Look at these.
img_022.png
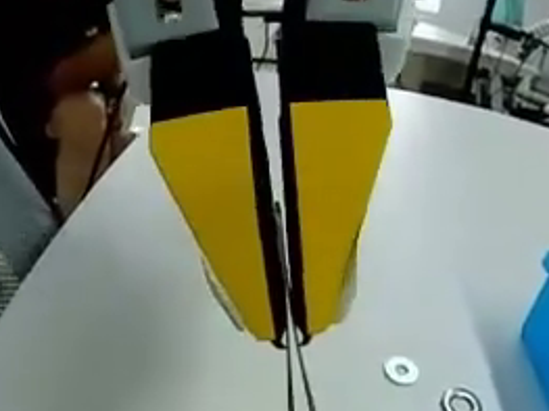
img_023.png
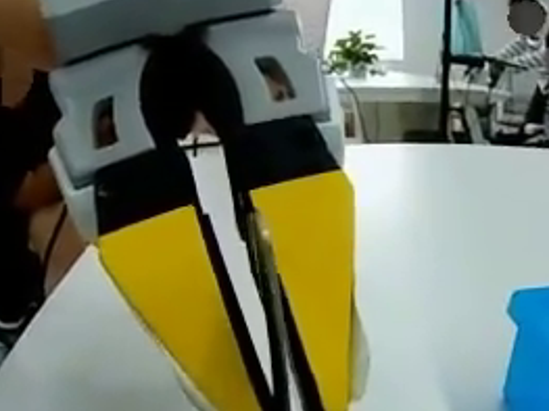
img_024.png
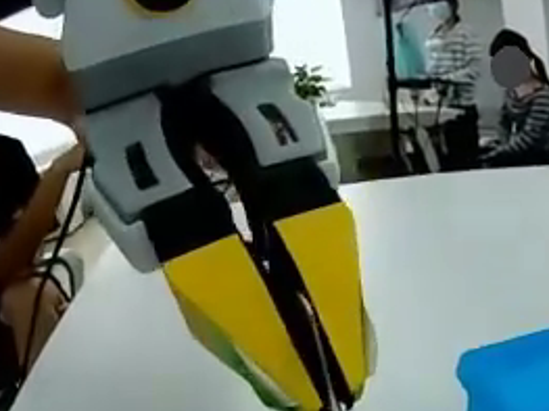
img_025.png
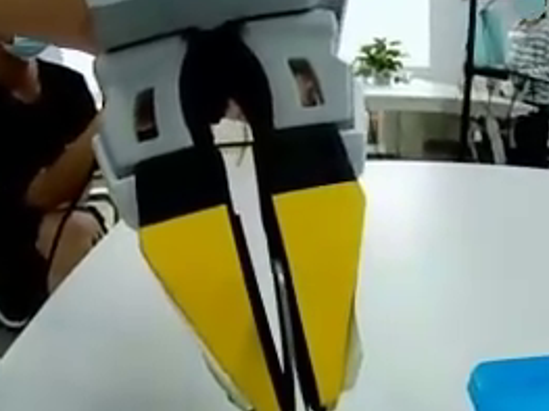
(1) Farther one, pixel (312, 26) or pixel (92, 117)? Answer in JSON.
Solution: {"answer": "pixel (92, 117)"}
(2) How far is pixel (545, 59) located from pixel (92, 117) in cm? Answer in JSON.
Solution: {"answer_cm": 184.1}
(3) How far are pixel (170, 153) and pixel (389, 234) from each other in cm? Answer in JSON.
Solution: {"answer_cm": 31.3}
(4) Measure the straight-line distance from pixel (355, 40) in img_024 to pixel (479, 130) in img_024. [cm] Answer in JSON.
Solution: {"answer_cm": 234.0}
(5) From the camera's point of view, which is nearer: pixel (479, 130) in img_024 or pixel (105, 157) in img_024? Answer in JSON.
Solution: {"answer": "pixel (105, 157) in img_024"}
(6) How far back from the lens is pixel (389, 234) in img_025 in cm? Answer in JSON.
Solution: {"answer_cm": 39.0}
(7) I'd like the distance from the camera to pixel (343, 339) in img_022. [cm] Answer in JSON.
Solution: {"answer_cm": 19.8}
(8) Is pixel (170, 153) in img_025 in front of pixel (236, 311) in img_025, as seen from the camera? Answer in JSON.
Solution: {"answer": false}
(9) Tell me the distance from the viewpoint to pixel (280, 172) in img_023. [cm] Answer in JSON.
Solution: {"answer_cm": 9.2}
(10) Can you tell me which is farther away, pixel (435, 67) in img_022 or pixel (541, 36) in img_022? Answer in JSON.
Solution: {"answer": "pixel (435, 67) in img_022"}
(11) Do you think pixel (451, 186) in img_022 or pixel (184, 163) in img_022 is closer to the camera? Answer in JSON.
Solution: {"answer": "pixel (184, 163) in img_022"}
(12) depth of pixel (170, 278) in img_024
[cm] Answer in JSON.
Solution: {"answer_cm": 10.0}
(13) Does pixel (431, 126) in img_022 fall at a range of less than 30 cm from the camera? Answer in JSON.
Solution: {"answer": false}
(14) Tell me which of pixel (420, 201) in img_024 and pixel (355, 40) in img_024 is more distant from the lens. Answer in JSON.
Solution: {"answer": "pixel (355, 40) in img_024"}
